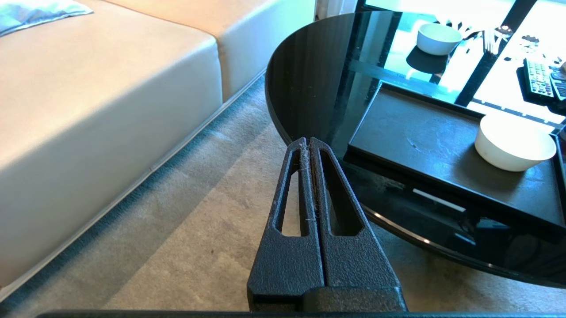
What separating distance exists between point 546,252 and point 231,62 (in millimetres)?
961

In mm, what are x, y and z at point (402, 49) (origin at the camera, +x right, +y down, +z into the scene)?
(339, -333, 828)

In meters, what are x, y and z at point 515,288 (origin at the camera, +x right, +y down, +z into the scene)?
(0.656, 0.350, 0.818)

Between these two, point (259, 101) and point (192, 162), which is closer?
point (192, 162)

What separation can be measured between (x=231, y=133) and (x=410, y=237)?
90.8 cm

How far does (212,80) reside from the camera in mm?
970

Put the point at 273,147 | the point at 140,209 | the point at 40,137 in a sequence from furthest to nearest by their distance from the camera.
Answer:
the point at 273,147 > the point at 140,209 > the point at 40,137

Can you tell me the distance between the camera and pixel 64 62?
69.8 centimetres

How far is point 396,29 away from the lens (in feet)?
3.01

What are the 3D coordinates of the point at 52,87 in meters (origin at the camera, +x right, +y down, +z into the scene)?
(-0.510, -0.172, 0.632)

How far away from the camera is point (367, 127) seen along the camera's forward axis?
22.50 inches

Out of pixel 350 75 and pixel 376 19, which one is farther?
pixel 376 19

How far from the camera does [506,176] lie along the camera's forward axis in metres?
0.50

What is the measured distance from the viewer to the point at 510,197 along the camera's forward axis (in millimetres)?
470

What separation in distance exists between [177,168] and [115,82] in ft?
1.45

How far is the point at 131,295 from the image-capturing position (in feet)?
2.47

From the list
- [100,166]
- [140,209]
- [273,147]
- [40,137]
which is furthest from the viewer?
[273,147]

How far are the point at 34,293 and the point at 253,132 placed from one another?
83.8 centimetres

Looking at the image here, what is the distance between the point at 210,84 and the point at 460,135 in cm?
75.2

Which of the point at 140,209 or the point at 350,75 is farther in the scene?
the point at 140,209

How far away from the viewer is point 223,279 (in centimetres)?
79.4

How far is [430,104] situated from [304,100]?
0.908 ft

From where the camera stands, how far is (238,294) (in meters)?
0.77
